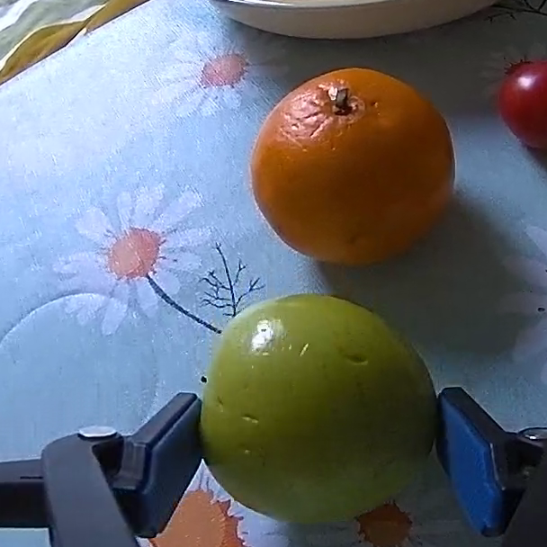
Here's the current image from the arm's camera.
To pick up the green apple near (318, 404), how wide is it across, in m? 0.049 m.
